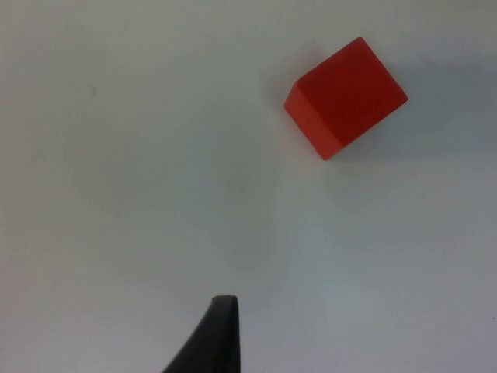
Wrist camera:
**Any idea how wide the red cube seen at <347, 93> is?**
approx. 6.4 centimeters

